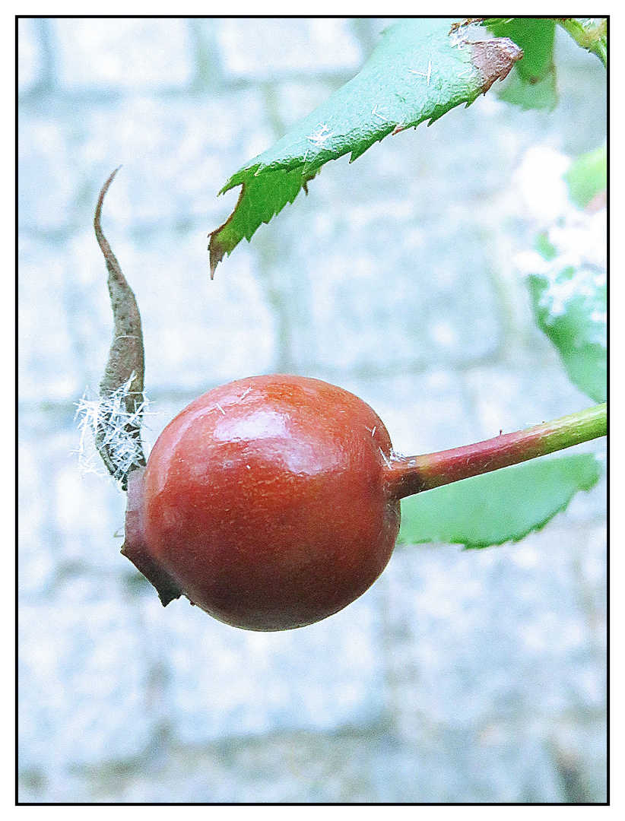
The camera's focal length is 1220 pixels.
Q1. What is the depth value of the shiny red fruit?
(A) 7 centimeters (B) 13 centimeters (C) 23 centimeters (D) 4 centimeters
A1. (A) 7 centimeters

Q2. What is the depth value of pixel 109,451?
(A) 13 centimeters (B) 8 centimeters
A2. (B) 8 centimeters

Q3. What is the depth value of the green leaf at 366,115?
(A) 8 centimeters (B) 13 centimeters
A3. (A) 8 centimeters

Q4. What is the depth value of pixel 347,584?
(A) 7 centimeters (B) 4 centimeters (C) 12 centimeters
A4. (A) 7 centimeters

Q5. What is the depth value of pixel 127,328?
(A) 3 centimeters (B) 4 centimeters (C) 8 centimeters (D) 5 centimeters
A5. (C) 8 centimeters

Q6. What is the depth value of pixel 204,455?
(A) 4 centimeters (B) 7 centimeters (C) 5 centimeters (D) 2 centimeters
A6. (B) 7 centimeters

